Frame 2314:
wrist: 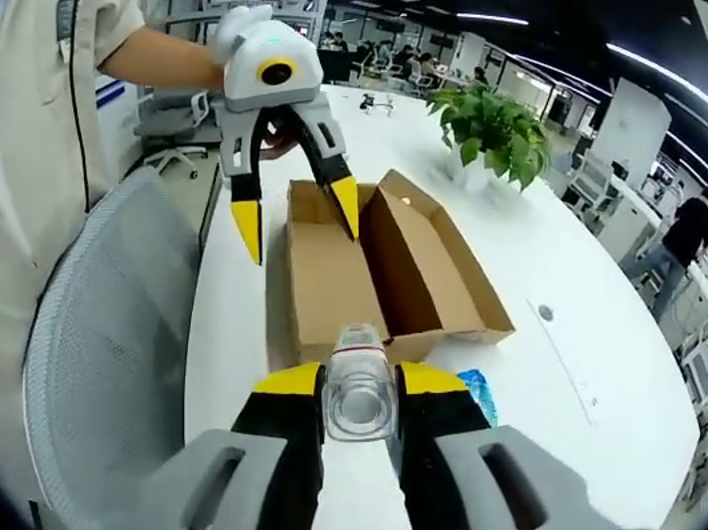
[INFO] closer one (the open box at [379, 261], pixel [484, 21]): The open box at [379, 261]
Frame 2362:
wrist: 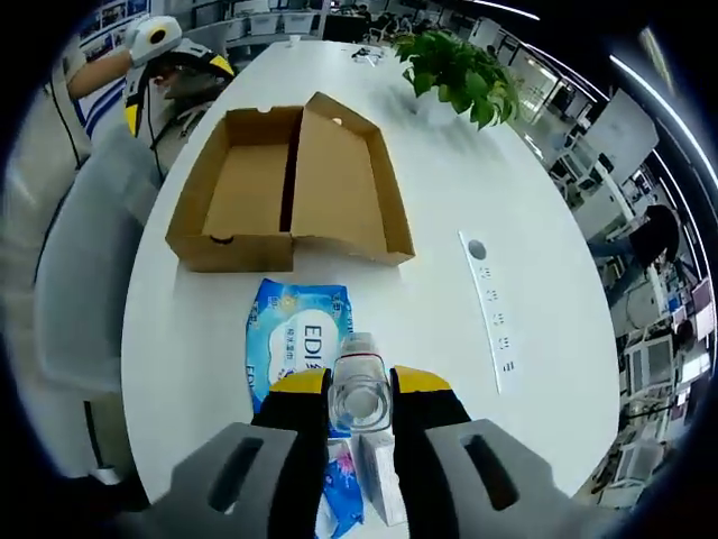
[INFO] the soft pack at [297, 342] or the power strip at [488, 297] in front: The soft pack
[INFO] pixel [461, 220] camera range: 41.3 cm
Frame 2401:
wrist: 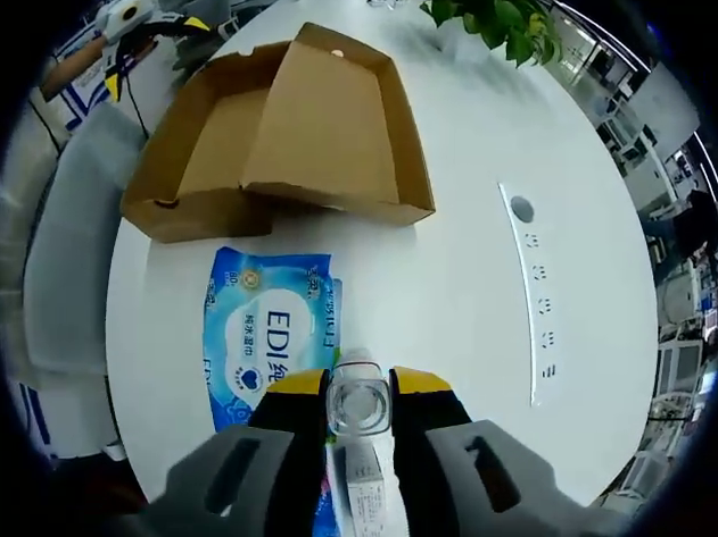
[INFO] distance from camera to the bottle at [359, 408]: 8.8 cm
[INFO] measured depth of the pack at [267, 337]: 17.1 cm
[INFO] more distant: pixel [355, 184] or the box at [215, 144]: The box at [215, 144]
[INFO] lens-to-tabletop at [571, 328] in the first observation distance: 43.3 cm
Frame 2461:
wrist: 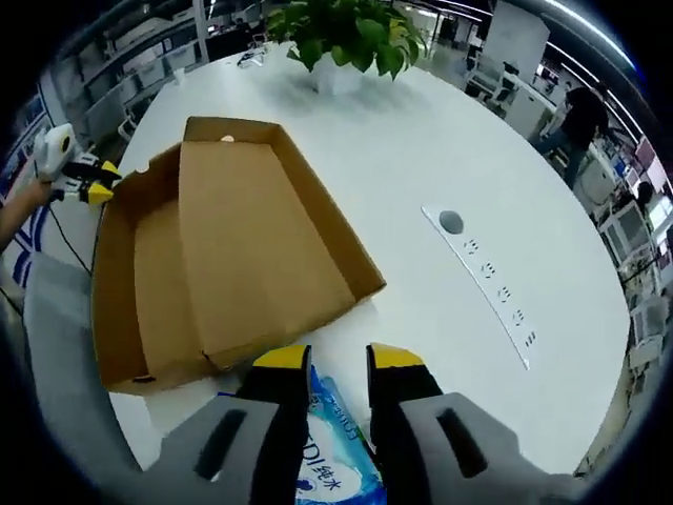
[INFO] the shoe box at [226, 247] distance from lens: 18.3 cm
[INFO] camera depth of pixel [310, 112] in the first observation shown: 20.7 cm
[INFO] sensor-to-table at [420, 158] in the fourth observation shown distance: 35.2 cm
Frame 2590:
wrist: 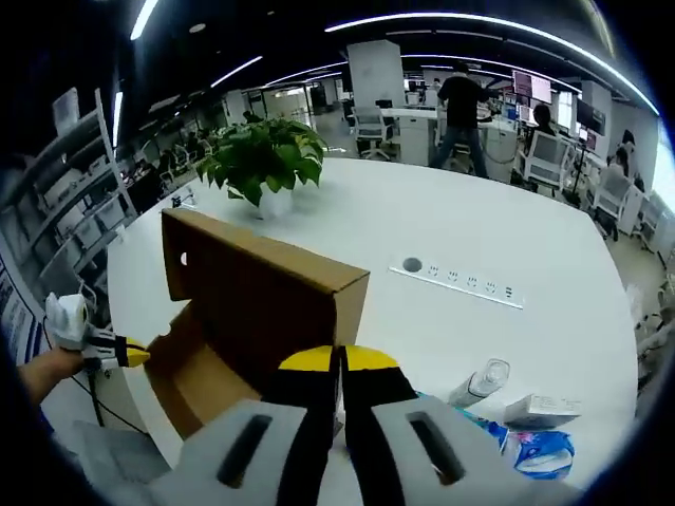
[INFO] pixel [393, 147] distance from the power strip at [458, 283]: 316.9 cm
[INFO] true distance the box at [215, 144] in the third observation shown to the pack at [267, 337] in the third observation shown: 28.2 cm
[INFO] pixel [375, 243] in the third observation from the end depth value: 23.7 cm
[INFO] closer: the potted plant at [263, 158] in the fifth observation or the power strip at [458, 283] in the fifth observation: The power strip
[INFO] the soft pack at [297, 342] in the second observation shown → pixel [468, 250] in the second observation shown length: 31.5 cm
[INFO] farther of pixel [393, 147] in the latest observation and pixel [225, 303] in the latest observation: Pixel [393, 147] in the latest observation
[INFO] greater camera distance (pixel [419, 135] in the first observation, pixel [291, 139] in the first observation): Pixel [419, 135] in the first observation
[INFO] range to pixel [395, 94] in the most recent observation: 417.1 cm
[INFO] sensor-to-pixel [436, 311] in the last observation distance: 34.4 cm
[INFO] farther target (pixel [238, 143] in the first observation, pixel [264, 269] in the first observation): Pixel [264, 269] in the first observation
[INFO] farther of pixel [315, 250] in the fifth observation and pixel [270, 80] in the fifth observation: Pixel [270, 80] in the fifth observation
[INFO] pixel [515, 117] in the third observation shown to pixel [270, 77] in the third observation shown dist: 45.4 cm
